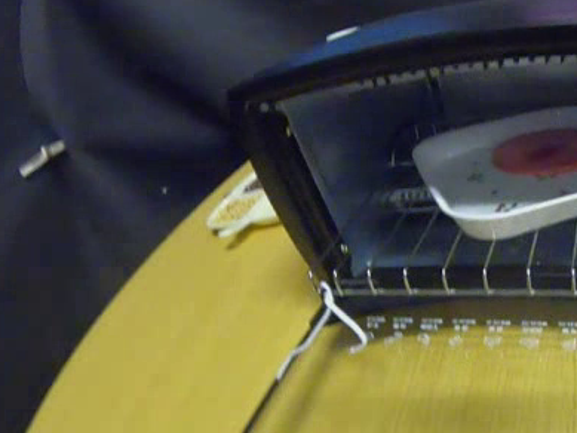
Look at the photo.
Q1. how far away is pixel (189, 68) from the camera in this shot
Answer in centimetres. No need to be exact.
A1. 85 cm.

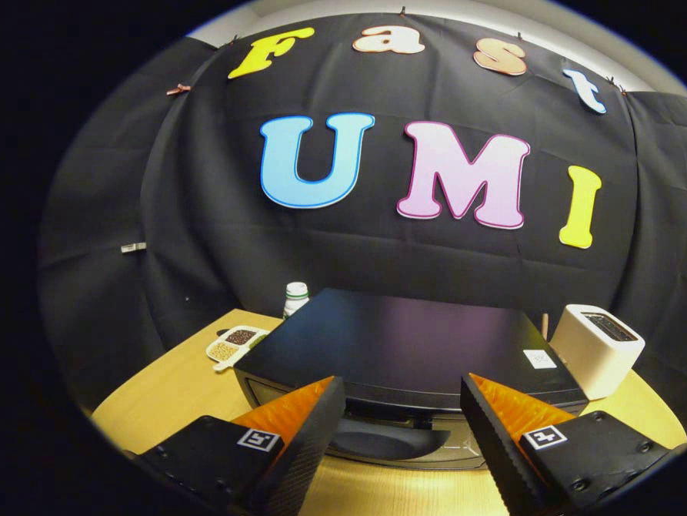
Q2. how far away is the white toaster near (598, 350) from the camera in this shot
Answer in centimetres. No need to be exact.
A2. 23 cm.

